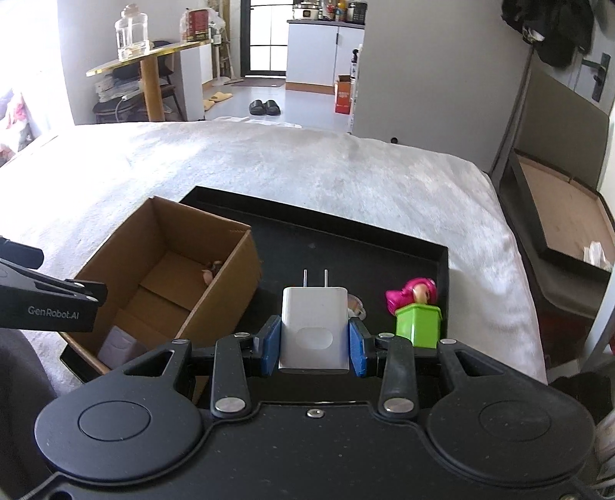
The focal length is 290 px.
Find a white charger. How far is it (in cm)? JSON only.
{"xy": [314, 313], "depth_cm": 12.9}
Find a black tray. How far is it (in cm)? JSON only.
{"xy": [370, 261], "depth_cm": 36.9}
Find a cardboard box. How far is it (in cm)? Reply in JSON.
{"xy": [342, 85], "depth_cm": 180.5}
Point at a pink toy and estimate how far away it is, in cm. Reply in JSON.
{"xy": [419, 290], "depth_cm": 30.3}
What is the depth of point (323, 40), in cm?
196.9
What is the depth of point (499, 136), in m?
1.26
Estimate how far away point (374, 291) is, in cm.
33.6
